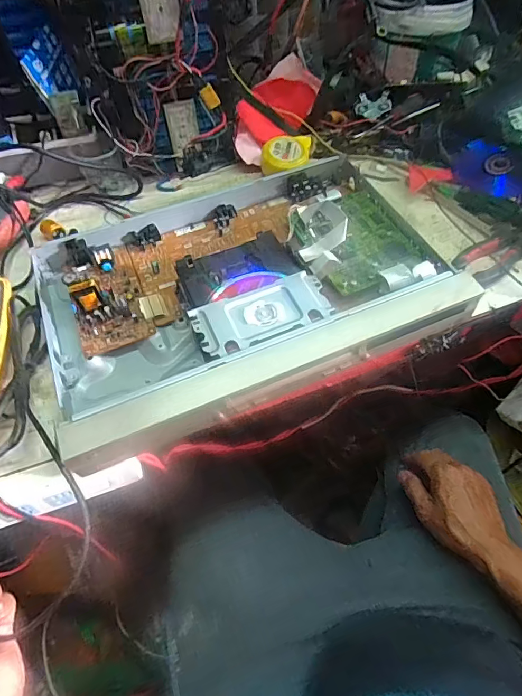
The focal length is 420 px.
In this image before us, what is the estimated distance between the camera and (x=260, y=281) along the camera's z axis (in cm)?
44.6

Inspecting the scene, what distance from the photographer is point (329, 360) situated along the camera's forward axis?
40.4 centimetres

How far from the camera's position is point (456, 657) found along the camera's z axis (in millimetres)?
375

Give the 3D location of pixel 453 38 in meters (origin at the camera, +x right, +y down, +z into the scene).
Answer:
(0.282, -0.454, 0.622)

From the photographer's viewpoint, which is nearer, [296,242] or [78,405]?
[78,405]

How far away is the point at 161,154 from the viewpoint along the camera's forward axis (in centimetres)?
59.5

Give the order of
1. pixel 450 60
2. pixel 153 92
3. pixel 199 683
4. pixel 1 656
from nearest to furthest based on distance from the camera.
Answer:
pixel 1 656 → pixel 199 683 → pixel 153 92 → pixel 450 60

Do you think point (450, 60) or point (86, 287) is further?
point (450, 60)

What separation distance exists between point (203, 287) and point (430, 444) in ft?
1.26

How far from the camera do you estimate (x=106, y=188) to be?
0.61 m

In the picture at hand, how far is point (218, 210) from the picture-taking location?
531 millimetres

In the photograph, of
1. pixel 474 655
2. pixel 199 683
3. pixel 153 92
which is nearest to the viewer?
pixel 474 655

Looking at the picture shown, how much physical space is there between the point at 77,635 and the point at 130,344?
1.697 ft

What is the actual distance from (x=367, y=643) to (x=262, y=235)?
0.43m

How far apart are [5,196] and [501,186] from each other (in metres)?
0.65

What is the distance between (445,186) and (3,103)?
60.5 centimetres

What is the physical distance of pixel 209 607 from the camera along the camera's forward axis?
48.6 centimetres

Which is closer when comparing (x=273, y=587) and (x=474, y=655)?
(x=474, y=655)

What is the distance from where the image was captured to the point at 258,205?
0.55m

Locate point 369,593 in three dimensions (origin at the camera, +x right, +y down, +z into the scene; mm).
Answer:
(119, 270, 466)

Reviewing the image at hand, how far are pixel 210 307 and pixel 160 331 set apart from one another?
0.07 m

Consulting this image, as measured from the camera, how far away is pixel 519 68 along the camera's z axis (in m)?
0.59

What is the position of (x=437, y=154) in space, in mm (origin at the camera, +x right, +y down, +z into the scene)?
(247, -271, 595)
